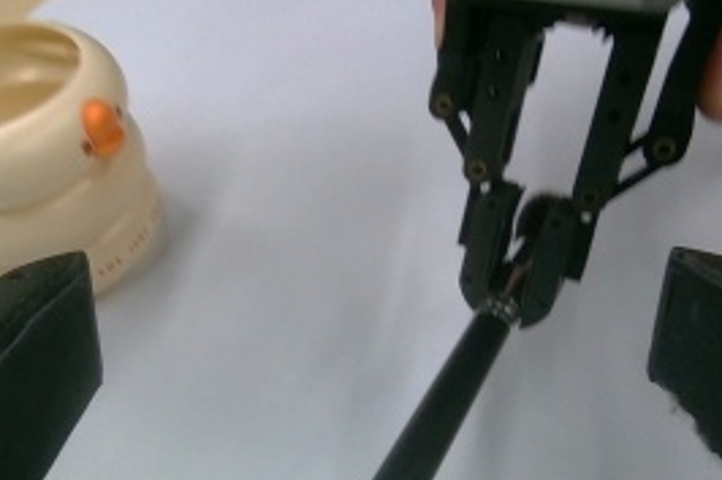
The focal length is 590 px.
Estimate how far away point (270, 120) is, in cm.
36.2
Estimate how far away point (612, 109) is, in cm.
15.7
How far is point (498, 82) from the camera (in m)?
0.17
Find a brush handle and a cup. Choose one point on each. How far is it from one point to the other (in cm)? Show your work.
Brush handle: at (405, 475), depth ≈ 13.5 cm
Cup: at (28, 188), depth ≈ 21.5 cm
Difference across the image ≈ 14.5 cm
Depth difference = 21.5 − 13.5 = 8.0 cm
Straight-line distance = √(difference across the image² + depth difference²) = √(14.5² + 8.0²) = 16.6 cm
